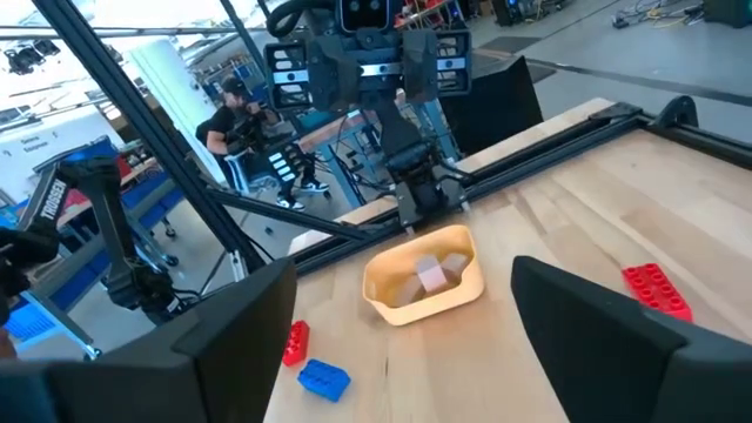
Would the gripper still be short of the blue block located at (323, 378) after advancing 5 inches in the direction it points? yes
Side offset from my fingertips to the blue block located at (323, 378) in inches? left by 2.8
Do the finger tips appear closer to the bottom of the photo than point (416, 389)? no
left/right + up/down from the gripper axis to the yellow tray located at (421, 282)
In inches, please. right by 2.1 and down by 8.7
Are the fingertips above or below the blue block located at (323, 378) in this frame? above
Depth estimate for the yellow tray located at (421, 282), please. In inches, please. 20.4
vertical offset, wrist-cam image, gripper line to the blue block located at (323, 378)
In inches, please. down by 11.7
